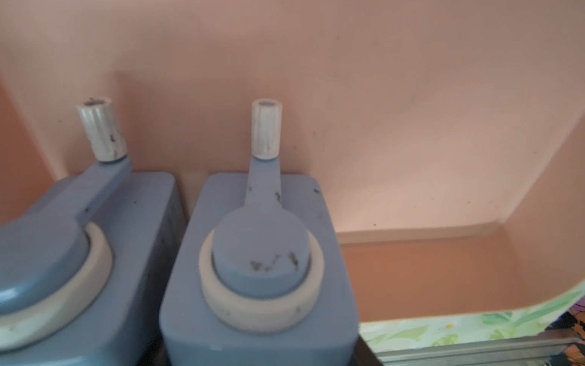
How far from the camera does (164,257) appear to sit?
9.0cm

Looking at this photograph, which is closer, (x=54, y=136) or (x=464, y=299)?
(x=54, y=136)

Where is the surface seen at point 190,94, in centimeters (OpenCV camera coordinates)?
(-4.1, -3.3, 9.7)

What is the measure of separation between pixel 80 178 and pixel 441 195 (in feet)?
0.570

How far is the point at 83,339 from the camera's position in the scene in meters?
0.058

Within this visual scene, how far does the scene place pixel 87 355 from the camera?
0.056 m

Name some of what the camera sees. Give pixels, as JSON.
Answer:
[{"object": "standing light blue sharpener", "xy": [258, 299]}]

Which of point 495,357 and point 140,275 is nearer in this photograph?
point 140,275

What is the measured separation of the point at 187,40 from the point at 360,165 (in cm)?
9.3

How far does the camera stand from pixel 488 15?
104 mm

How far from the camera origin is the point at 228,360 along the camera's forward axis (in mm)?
60

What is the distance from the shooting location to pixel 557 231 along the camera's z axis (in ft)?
0.513

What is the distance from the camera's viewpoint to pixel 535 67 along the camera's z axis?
0.120 metres

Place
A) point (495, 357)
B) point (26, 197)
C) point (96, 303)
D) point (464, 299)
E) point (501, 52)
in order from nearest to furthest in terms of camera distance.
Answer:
point (96, 303)
point (26, 197)
point (501, 52)
point (464, 299)
point (495, 357)

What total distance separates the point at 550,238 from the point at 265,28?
18.1cm

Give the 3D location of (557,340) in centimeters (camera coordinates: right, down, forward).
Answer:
(28.9, 16.2, 32.8)

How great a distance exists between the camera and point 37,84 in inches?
3.27

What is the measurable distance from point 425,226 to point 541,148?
0.209 ft
